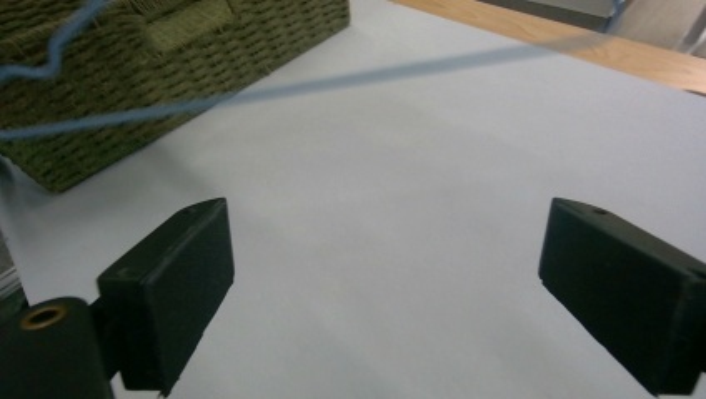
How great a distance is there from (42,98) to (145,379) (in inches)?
12.99

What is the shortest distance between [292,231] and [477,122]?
0.19 meters

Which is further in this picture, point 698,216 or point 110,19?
point 110,19

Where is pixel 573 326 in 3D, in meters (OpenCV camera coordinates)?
(0.131, 0.076, 0.212)

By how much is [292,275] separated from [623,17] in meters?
1.96

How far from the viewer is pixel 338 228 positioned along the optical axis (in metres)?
0.27

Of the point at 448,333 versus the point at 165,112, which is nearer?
the point at 448,333

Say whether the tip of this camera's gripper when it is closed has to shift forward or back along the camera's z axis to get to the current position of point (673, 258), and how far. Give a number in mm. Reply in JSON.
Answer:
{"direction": "back", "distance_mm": 48}

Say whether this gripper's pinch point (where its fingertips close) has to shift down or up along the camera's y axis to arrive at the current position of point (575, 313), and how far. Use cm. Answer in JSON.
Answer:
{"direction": "down", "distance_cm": 2.0}

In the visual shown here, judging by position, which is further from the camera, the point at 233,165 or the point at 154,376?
the point at 233,165

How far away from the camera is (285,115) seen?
0.37 meters

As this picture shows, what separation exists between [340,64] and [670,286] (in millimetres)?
395

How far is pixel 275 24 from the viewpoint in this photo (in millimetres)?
394

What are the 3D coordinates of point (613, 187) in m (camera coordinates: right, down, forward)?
(0.196, -0.009, 0.270)

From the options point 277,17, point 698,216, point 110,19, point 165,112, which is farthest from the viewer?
point 277,17

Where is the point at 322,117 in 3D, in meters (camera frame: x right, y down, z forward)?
(-0.030, -0.081, 0.358)

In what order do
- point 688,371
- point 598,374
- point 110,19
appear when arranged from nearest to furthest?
1. point 688,371
2. point 598,374
3. point 110,19

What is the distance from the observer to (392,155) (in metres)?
0.32

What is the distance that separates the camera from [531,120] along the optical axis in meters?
0.32

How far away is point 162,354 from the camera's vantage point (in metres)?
0.06

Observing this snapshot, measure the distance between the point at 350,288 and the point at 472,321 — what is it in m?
0.08

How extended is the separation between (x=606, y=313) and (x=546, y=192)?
0.722 ft

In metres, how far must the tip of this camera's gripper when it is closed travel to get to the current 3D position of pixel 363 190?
0.18

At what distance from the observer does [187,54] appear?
0.35 m

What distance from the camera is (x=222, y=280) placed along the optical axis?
8.8 centimetres

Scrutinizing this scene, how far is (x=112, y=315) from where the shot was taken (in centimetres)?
6.2

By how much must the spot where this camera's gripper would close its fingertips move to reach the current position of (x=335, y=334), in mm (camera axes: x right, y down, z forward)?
(-19, 78, 113)
